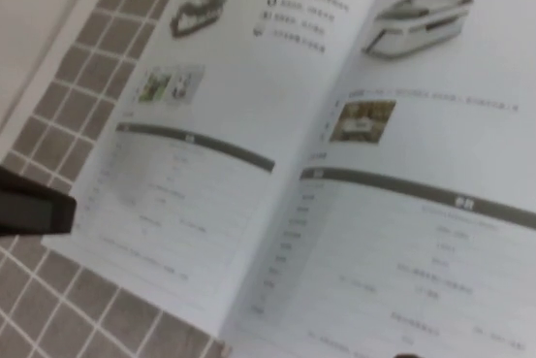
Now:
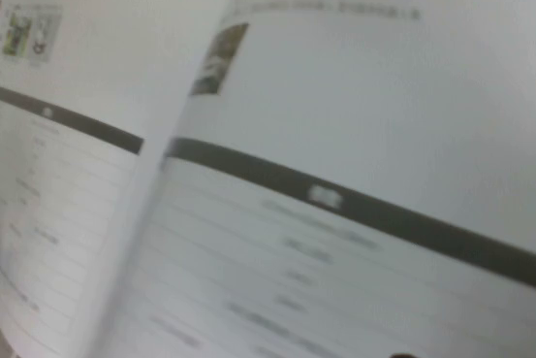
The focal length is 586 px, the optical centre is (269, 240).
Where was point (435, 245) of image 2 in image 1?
[501, 213]
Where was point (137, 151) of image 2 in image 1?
[270, 169]
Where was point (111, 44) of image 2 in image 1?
[247, 94]
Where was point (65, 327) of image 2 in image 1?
[211, 290]
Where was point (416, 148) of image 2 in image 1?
[484, 158]
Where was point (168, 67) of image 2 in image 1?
[291, 110]
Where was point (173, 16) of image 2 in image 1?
[294, 77]
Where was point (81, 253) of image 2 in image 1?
[225, 237]
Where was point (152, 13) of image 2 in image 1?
[278, 74]
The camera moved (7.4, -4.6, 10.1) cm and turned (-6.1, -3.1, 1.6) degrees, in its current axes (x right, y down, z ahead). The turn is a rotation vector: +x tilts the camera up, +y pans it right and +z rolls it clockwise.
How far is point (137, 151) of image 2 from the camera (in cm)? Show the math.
Match in image 1: (270, 169)
Lens distortion: small
With the camera's turn undone = (270, 169) rotated by (6.1, 3.1, -1.6) degrees = (299, 104)
Parallax in x = 299 − 137 = 162 px
Pixels from centre = 299 − 269 = 30 px
Depth = (focal length × move right − pixels from centre × move ahead) ÷ parallax = (586 × 7.4 − 30 × 10.1) ÷ 162 = (4336.4 − 303) ÷ 162 = 4033.4 ÷ 162 = 24.9 cm
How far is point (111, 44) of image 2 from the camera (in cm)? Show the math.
Match in image 1: (247, 94)
Lens distortion: small
With the camera's turn undone = (247, 94) rotated by (6.1, 3.1, -1.6) degrees = (273, 26)
Parallax in x = 273 − 111 = 162 px
Pixels from centre = 273 − 269 = 4 px
Depth = (focal length × move right − pixels from centre × move ahead) ÷ parallax = (586 × 7.4 − 4 × 10.1) ÷ 162 = (4336.4 − 40.4) ÷ 162 = 4296 ÷ 162 = 26.5 cm
